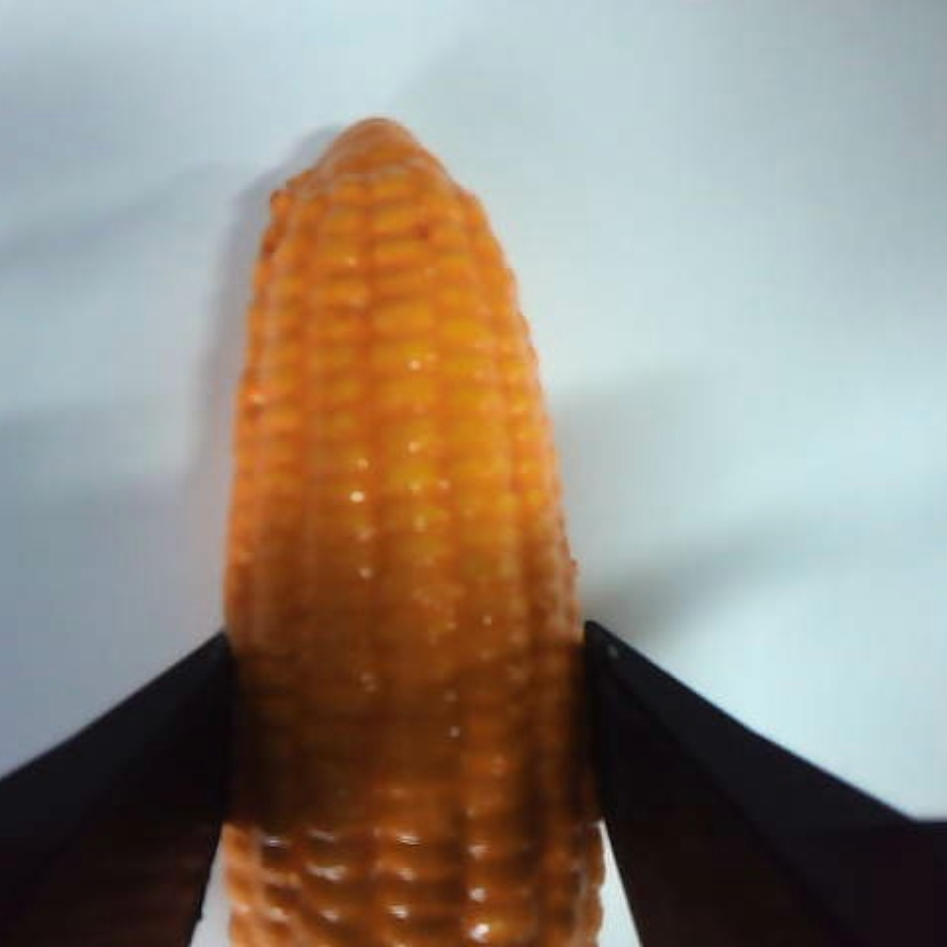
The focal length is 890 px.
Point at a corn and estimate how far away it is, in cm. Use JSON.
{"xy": [417, 794], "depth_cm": 10.2}
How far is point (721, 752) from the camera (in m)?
0.09
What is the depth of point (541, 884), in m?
0.10
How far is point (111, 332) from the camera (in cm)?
15.2
